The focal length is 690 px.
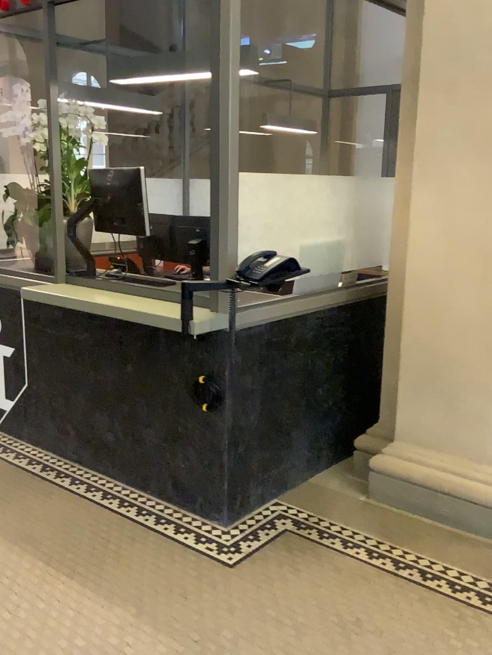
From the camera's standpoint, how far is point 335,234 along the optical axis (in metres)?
3.57

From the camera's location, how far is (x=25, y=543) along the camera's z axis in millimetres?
2949

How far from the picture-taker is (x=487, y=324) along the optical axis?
3.01 metres

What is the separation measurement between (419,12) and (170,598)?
271cm

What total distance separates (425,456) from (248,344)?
1.02 meters

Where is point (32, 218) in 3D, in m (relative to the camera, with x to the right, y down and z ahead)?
(-1.29, -0.66, 4.15)

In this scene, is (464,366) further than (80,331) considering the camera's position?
No

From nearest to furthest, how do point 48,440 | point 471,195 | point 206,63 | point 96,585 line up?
point 96,585, point 471,195, point 206,63, point 48,440

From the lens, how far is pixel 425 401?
10.7ft

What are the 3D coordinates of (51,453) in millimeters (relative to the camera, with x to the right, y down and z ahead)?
(-1094, 710, 3873)

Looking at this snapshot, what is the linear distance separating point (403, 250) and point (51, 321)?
1.92 meters

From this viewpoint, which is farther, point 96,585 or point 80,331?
point 80,331

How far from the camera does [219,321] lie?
2.90m

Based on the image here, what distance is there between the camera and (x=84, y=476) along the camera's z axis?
3595mm

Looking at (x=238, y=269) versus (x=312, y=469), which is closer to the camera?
(x=238, y=269)

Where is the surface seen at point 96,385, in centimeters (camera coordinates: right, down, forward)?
(-78, 30, 359)

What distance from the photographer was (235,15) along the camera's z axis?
273 centimetres

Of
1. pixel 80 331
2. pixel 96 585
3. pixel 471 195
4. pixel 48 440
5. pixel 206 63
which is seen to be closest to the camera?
pixel 96 585

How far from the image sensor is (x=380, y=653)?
90.6 inches

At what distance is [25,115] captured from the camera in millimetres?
3958

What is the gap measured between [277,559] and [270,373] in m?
0.85

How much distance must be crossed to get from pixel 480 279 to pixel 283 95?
146 centimetres

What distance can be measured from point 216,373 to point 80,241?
161 centimetres
